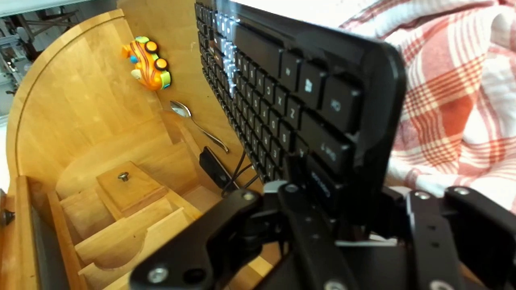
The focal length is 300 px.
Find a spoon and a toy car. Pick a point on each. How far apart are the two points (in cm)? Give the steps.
Spoon: at (181, 109), depth ≈ 70.6 cm
Toy car: at (149, 64), depth ≈ 66.1 cm
Gap in the image plane ≈ 11.2 cm
Depth gap = 70.6 - 66.1 = 4.5 cm
Straight-line distance = sqrt(gap in the image plane^2 + depth gap^2) = sqrt(11.2^2 + 4.5^2) = 12.1 cm
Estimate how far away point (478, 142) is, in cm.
20.2
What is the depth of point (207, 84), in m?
0.577
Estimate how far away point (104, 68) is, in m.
0.735
